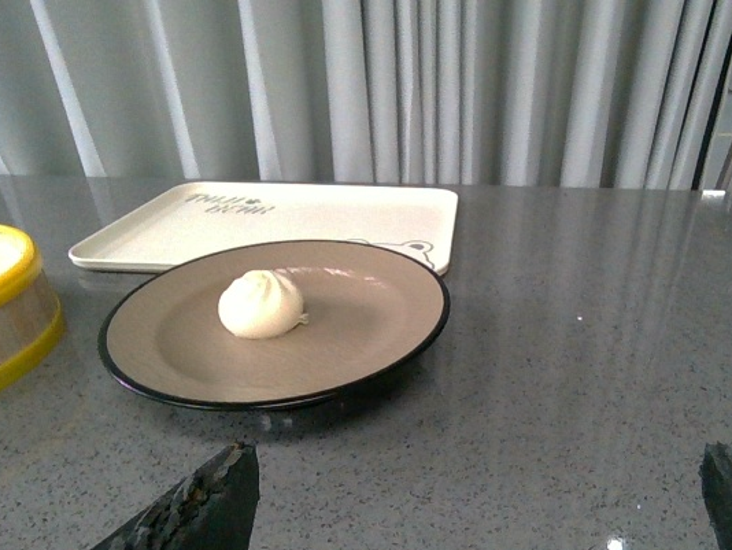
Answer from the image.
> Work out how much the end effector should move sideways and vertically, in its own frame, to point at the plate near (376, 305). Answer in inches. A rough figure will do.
2 inches to the left, 5 inches down
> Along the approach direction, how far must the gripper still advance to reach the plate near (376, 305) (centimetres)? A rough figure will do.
approx. 29 centimetres
